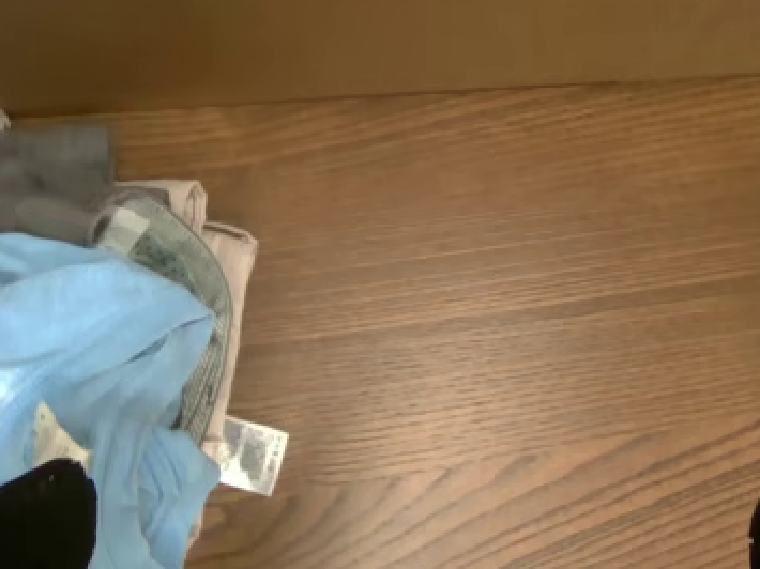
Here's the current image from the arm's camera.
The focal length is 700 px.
will need to grip the small white tag at (251,448), how wide is it
Give it in centimetres.
Answer:
Roughly 3.7 cm.
Find the distance between the small white tag at (251,448) and the camera. Give it in centimetres.
Answer:
Roughly 39.8 cm.
